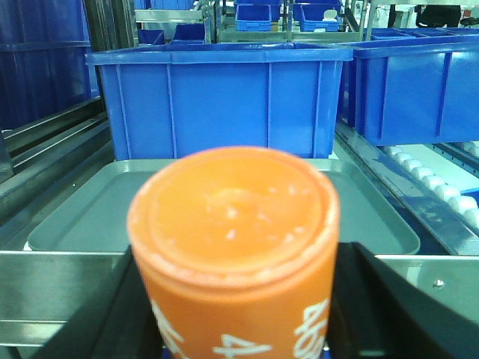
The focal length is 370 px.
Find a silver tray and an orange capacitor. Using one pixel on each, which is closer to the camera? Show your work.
Silver tray: pixel (90, 217), depth ~ 41.5 cm
Orange capacitor: pixel (233, 239), depth ~ 7.6 cm
Comparison: 7.6 < 41.5
Closer: orange capacitor
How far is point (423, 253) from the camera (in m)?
0.312
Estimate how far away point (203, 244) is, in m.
0.076
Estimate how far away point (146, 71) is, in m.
0.488
